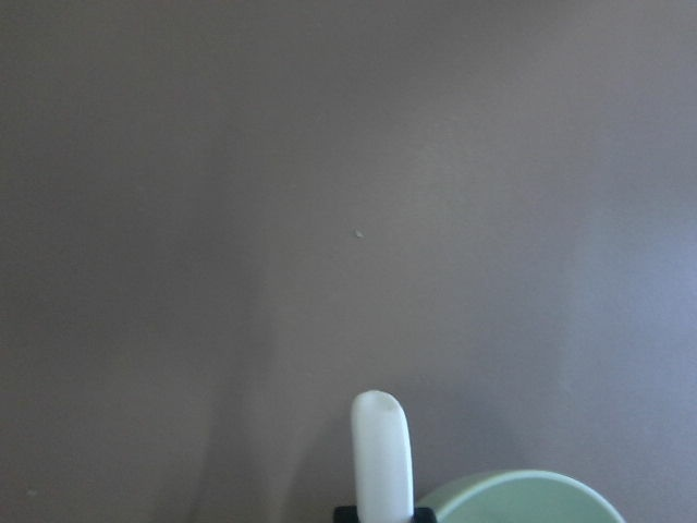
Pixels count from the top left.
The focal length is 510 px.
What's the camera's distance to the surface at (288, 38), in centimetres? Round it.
Around 26 centimeters.
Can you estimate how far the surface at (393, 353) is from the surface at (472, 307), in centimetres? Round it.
I'd say 5 centimeters.
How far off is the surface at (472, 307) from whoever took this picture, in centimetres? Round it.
It's about 27 centimeters away.
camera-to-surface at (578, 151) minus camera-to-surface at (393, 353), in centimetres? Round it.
The surface at (578, 151) is 6 centimeters farther back.
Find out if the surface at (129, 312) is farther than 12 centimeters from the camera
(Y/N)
Y.
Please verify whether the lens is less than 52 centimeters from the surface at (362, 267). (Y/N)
Y.
